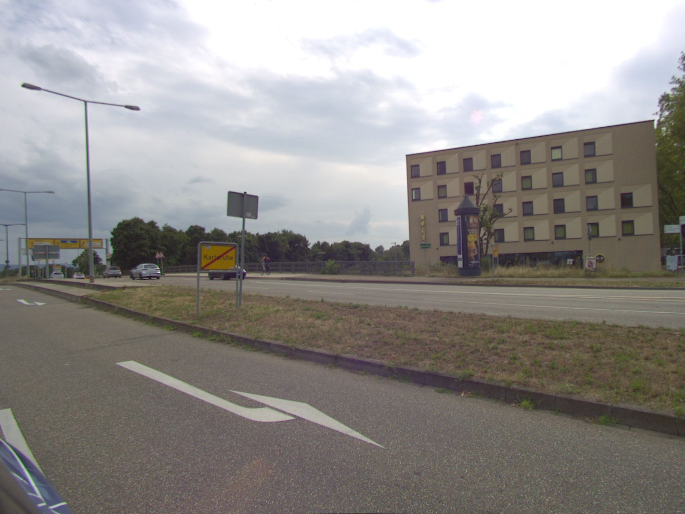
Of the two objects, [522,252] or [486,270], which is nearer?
[486,270]

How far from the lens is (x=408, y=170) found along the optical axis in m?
51.8

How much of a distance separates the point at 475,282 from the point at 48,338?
60.7ft

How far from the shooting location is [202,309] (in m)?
11.0

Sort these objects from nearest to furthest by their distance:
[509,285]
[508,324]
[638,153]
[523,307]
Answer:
[508,324] → [523,307] → [509,285] → [638,153]

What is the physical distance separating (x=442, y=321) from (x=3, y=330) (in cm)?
1012

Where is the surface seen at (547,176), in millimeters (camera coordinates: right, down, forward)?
(22114, -8414, 45081)

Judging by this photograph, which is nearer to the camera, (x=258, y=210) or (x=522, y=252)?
(x=258, y=210)

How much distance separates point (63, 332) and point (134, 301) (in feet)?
15.1

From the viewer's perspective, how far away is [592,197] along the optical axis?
142ft

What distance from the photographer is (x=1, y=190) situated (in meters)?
50.4

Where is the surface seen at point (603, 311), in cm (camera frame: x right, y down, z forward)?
(598, 121, 953)

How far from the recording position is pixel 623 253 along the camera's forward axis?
4197 centimetres

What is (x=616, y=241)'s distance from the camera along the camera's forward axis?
1666 inches

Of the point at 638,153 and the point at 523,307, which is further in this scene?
the point at 638,153

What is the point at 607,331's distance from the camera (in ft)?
19.1

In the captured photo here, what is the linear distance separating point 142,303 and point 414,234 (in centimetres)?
4109

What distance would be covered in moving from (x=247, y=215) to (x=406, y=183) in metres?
42.7

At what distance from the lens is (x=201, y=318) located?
9.91 metres

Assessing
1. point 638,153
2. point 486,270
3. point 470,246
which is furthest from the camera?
point 638,153

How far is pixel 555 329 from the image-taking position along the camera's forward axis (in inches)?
250

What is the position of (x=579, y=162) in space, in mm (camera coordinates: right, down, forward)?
(24853, -9657, 43721)

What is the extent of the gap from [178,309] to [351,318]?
5436mm
